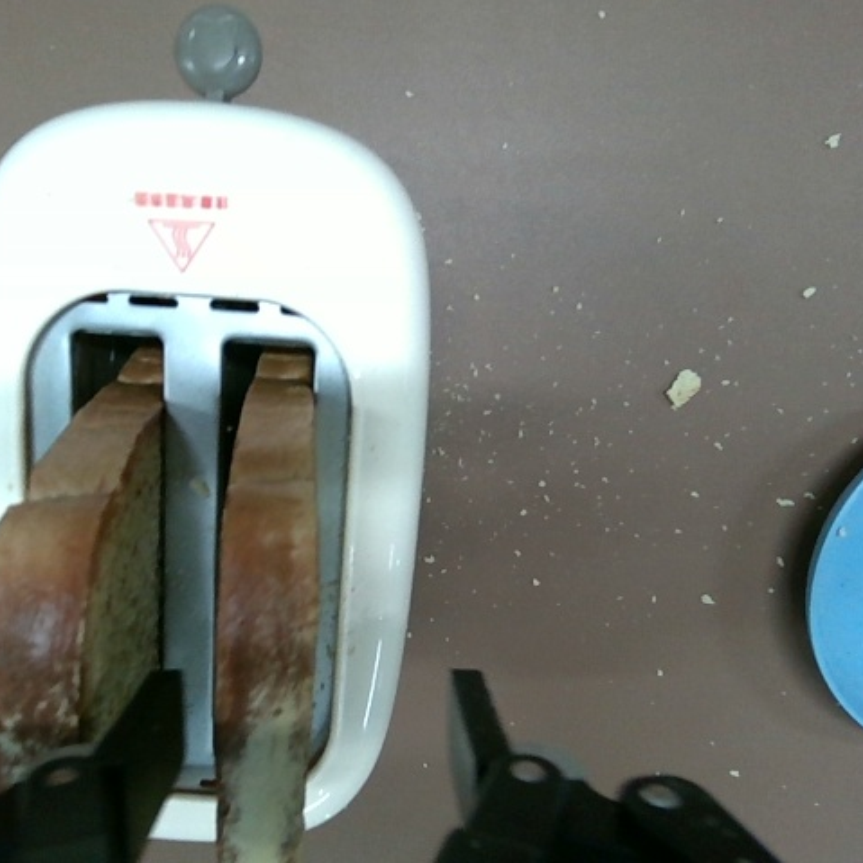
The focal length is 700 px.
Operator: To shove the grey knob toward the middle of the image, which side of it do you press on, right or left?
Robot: left
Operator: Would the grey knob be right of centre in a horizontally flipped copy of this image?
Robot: yes
